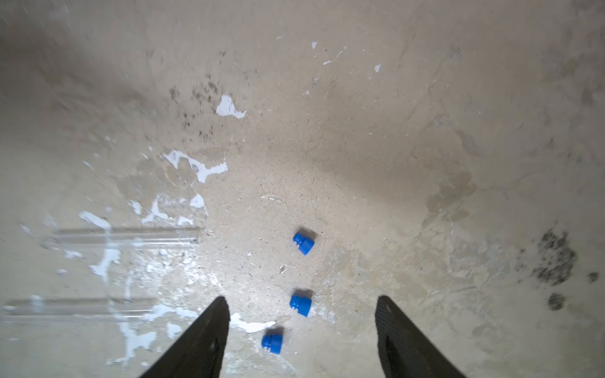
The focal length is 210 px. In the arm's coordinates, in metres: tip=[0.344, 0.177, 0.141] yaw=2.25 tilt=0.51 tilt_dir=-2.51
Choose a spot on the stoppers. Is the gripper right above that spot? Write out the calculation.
Stoppers: pixel (272, 342)
Spot straight below the gripper: (299, 247)
Offset right in the image ≈ -0.025 m
Offset up in the image ≈ -0.089 m
Image right, in the arm's axes = (cos(yaw), sin(yaw)) = (cos(2.25), sin(2.25)) = (-0.628, 0.778)
Image up, in the arm's axes = (-sin(yaw), cos(yaw)) = (-0.778, -0.628)
Move = offset right · image right + offset up · image up = -0.025 · (-0.628, 0.778) + (-0.089) · (-0.778, -0.628) = (0.085, 0.036) m
New position = tip + move = (0.344, 0.177) + (0.085, 0.036) = (0.429, 0.213) m
Distance to move = √(0.085² + 0.036²) = 0.092 m
Lined up (within 0.02 m)? 0.092 ≥ 0.02, so no
